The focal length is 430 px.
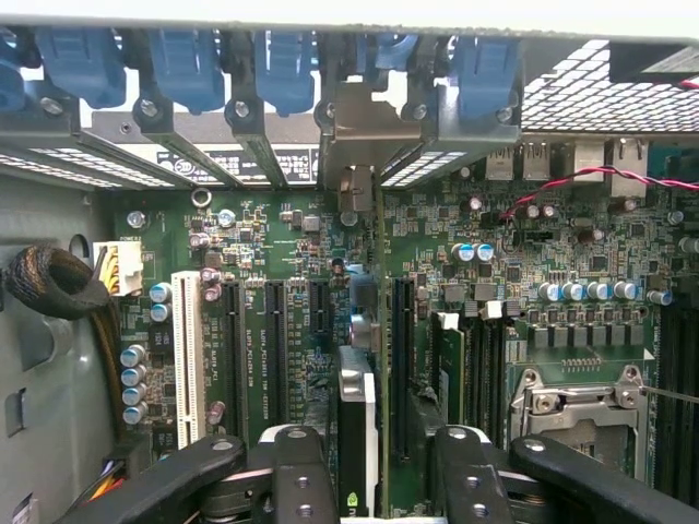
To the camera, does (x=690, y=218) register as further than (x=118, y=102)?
Yes

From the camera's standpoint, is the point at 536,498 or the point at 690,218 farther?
the point at 690,218

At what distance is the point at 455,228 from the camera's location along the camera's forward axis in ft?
0.700

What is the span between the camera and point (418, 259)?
21.3 cm

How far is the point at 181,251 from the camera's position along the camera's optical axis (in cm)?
20.4

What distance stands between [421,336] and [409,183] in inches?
3.00

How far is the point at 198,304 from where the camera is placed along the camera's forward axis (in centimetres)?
19.9

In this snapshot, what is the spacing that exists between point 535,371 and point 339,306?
108 millimetres

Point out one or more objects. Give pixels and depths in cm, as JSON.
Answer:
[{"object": "thin upright dark circuit-card gpu", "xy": [356, 438], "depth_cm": 13.0}, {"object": "green motherboard", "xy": [524, 251], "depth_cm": 21.7}]

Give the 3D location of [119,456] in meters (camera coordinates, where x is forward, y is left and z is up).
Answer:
(0.187, 0.101, -0.083)

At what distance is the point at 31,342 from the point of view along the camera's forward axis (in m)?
0.152

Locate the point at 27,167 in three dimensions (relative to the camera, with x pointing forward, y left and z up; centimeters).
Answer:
(13.4, 10.1, 3.1)

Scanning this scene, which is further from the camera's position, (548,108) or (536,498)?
(548,108)

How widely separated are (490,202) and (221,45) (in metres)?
0.158

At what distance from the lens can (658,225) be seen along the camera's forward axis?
0.729 ft

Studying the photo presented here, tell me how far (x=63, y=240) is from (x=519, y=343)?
21.4 cm

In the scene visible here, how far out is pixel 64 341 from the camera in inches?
6.47

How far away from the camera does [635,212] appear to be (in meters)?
0.221
